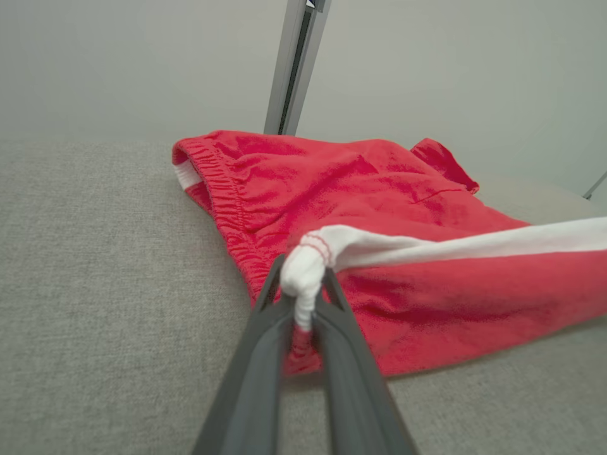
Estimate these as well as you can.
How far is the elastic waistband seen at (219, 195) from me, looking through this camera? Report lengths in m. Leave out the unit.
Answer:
0.175
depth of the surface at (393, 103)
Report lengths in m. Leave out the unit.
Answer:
0.636
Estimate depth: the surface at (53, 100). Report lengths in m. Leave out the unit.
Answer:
0.494
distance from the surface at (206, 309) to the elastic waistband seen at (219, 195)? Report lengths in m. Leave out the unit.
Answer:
0.064
